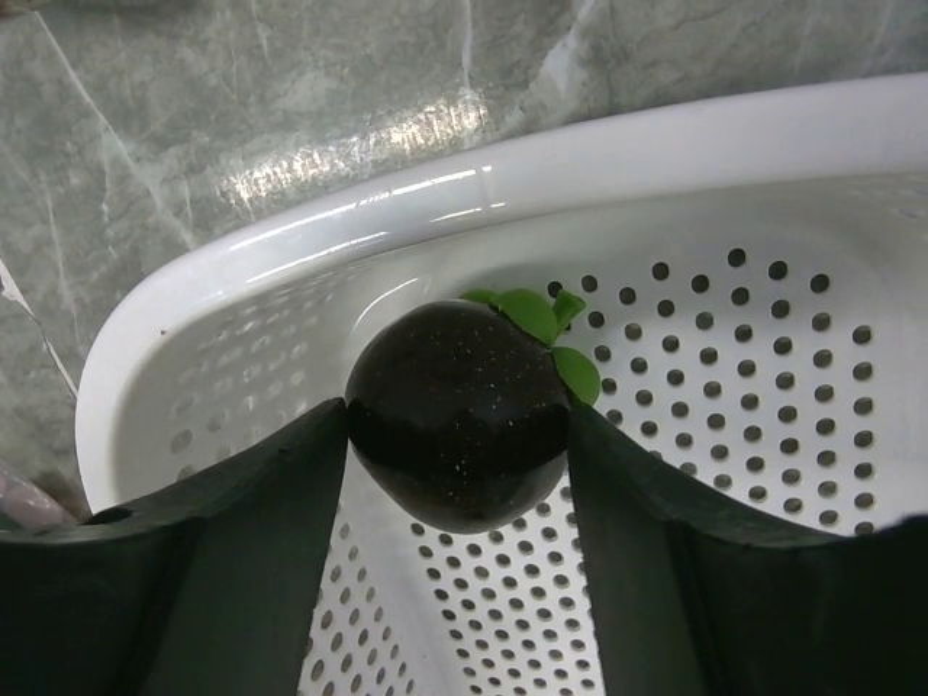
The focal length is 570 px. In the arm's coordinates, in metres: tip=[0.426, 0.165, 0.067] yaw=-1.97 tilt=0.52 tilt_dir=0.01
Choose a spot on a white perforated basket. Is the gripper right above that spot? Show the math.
White perforated basket: pixel (740, 238)
Spot straight below the gripper: (455, 416)
Error right in the picture ≈ 0.071 m
Error up in the picture ≈ 0.040 m
Picture right, in the arm's axes = (cos(yaw), sin(yaw)) = (cos(-1.97), sin(-1.97)) = (-0.389, -0.921)
Picture up, in the arm's axes = (-sin(yaw), cos(yaw)) = (0.921, -0.389)
Move = error right * picture right + error up * picture up = 0.071 * (-0.389, -0.921) + 0.040 * (0.921, -0.389) = (0.009, -0.081) m
New position = tip + move = (0.426, 0.165) + (0.009, -0.081) = (0.435, 0.084) m
Length of the move = sqrt(0.009^2 + (-0.081)^2) = 0.081 m
Lined up (within 0.02 m)? 0.081 >= 0.02, so no
